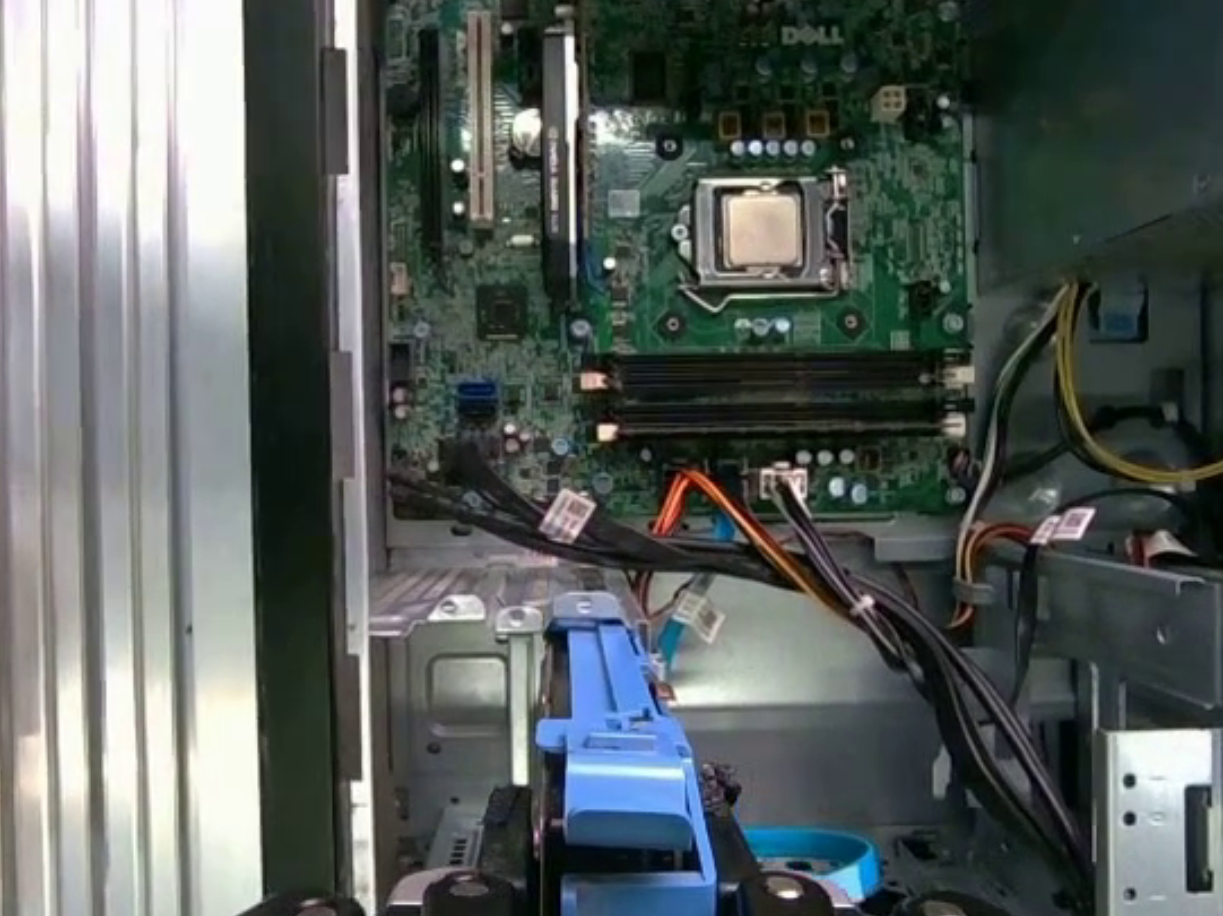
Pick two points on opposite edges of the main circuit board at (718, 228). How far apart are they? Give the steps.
True size ~ 24.2 cm
Endpoints: (387, 228), (964, 228)
Apparent size = 964 - 387 = 577 px
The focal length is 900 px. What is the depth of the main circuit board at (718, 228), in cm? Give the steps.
Distance = focal length * true size / apparent size = 900 * 24.2 / 577 = 37.7 cm
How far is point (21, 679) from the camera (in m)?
0.392
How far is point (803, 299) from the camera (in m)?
0.372
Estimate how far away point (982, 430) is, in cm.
38.0
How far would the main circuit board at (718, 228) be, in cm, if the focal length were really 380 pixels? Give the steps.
Distance = focal length * true size / apparent size = 380 * 24.2 / 577 = 15.9 cm
